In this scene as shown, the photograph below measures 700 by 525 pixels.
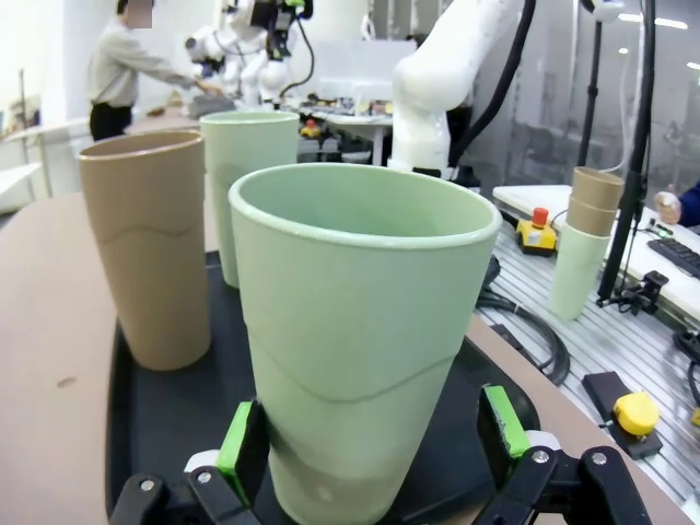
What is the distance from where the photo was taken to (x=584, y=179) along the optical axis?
51.8cm

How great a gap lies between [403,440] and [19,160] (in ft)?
13.270

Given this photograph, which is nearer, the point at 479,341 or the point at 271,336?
the point at 271,336

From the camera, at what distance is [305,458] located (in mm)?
120

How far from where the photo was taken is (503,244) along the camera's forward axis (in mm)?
873

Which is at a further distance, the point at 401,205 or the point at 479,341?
the point at 479,341

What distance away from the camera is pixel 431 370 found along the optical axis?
0.343 feet

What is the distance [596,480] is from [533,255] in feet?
2.725

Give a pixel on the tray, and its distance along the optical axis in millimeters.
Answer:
[165,428], 219 millimeters

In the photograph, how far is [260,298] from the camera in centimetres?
10.2

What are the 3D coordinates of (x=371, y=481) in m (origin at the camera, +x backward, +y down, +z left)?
(-0.126, 0.074, -0.007)

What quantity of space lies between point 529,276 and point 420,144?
0.333 metres

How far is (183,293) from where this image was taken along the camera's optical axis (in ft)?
0.801

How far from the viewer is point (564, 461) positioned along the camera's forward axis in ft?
0.295

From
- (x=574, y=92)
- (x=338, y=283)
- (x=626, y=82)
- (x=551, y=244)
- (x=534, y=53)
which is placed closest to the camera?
(x=338, y=283)

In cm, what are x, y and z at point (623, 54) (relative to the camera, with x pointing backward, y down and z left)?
(-185.3, -137.6, -175.5)

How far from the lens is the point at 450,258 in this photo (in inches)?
3.40

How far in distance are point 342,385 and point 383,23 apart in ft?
17.386
